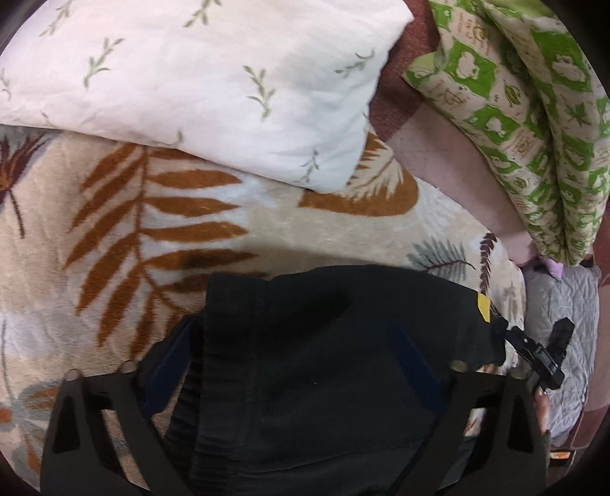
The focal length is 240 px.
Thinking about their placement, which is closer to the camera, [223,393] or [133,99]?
[133,99]

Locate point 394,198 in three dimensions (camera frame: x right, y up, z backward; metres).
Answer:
(0.100, 0.051, -0.215)

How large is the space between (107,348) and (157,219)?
0.07m

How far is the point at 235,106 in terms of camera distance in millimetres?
88

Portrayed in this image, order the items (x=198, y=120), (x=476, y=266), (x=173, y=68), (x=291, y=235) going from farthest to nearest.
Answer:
1. (x=476, y=266)
2. (x=291, y=235)
3. (x=198, y=120)
4. (x=173, y=68)

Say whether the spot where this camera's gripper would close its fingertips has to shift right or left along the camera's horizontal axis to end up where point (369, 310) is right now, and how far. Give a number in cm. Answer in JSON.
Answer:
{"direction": "right", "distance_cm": 5.2}

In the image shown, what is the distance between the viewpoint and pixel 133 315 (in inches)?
3.78

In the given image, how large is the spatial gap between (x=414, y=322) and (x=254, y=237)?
148 mm

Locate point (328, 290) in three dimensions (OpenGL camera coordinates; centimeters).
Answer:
(2.1, -2.4, -13.7)

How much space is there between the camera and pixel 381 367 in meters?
0.14

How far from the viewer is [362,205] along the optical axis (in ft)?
0.63

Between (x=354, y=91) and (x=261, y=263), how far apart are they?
0.11 m

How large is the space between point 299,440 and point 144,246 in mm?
138

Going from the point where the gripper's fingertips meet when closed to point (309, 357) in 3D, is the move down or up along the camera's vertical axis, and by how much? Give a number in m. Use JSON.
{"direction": "down", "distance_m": 0.026}

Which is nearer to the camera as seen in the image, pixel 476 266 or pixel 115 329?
pixel 115 329

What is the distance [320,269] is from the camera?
0.501ft

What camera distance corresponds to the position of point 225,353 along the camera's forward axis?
4.03 inches

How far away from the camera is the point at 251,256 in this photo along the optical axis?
0.13 m

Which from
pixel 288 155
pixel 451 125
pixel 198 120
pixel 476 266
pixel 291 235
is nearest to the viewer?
pixel 198 120

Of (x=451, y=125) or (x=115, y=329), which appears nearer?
(x=115, y=329)

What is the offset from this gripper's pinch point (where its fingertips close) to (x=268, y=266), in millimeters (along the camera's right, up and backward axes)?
(-14, 25, -7)

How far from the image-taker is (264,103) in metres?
0.09

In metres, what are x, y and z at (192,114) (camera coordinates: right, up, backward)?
(-0.044, 0.059, -0.084)

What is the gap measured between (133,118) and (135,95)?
0.037 feet

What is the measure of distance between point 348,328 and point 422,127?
21.9 cm

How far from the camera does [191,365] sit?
95 mm

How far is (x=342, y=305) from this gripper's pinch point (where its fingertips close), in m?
0.03
